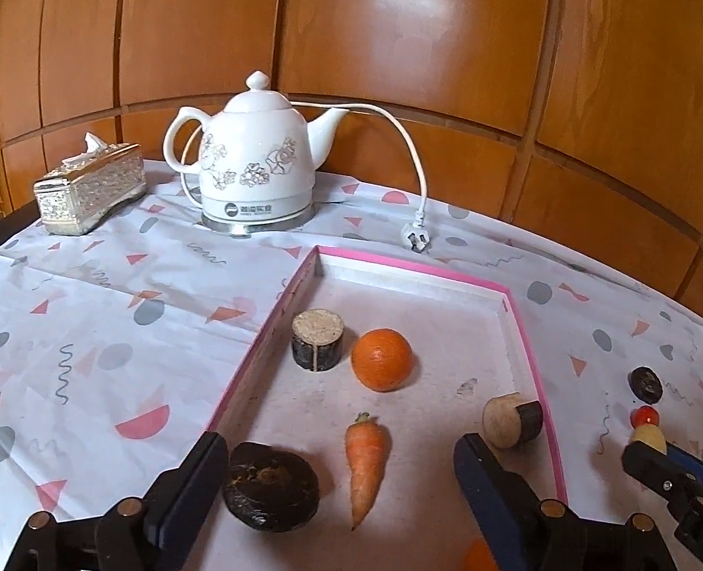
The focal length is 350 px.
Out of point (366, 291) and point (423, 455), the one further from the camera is point (366, 291).
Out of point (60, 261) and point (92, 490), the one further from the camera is point (60, 261).
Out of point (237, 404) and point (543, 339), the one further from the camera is point (543, 339).
